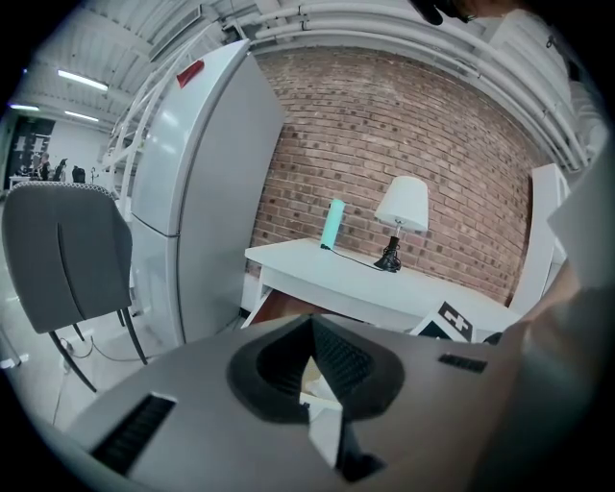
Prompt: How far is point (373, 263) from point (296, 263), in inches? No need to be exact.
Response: 16 in.

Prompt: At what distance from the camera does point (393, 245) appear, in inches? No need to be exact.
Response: 21 in.

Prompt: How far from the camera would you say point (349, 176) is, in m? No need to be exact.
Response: 0.80 m.

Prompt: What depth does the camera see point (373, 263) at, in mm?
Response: 584 mm.

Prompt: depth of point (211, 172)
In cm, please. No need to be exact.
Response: 47 cm.

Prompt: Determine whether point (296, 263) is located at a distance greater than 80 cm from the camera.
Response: Nope.

